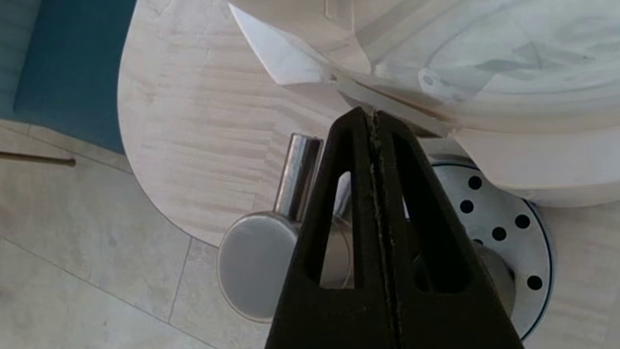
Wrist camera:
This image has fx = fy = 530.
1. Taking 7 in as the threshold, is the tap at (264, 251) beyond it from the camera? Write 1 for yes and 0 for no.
0
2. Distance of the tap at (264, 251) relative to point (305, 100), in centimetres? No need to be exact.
around 31 cm
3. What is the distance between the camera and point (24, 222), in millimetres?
around 1724 mm
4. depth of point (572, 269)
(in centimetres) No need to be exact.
around 33 cm
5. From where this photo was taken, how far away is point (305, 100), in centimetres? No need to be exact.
around 43 cm
